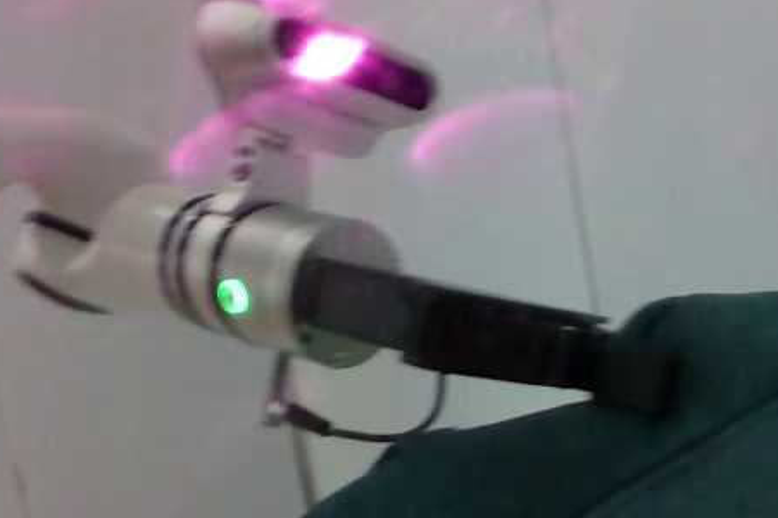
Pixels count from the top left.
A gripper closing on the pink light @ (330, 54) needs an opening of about 1.6 cm.
